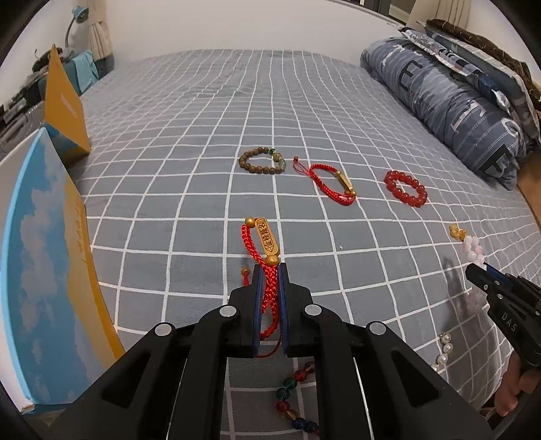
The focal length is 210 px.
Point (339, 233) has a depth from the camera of twenty centimetres.
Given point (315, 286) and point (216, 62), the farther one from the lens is point (216, 62).
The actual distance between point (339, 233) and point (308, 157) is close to thirteen centimetres.
